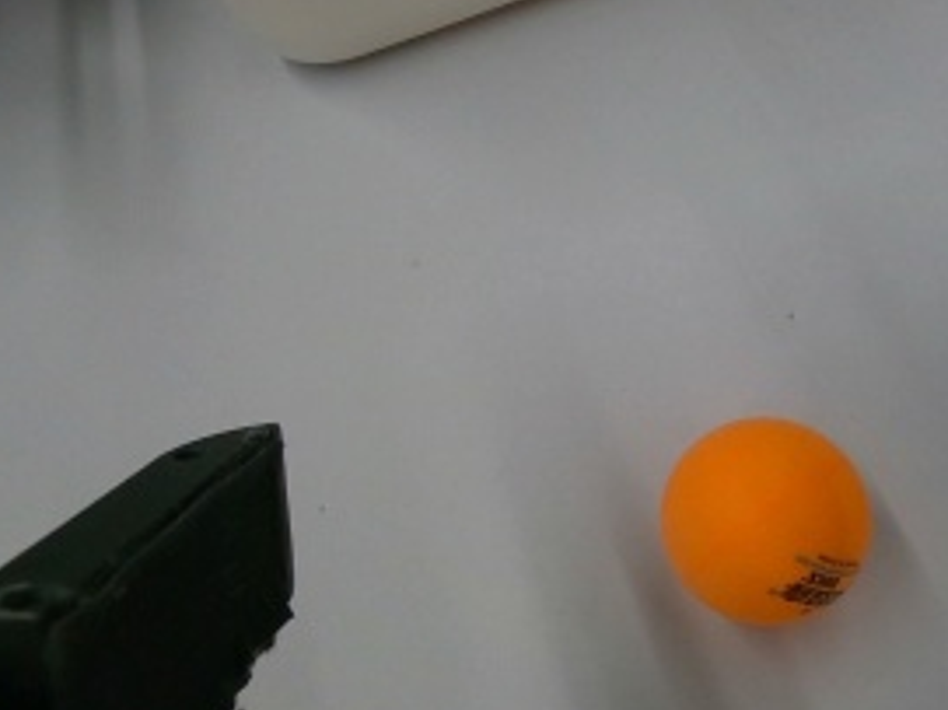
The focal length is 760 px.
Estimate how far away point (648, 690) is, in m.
0.161
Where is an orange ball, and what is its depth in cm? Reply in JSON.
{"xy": [767, 515], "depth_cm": 13.6}
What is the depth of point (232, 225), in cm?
23.9
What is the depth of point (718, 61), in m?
0.239
